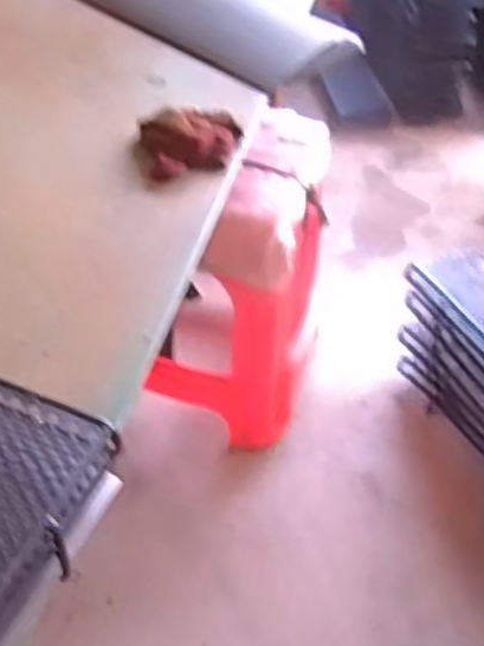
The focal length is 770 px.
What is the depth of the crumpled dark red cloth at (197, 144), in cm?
97.2
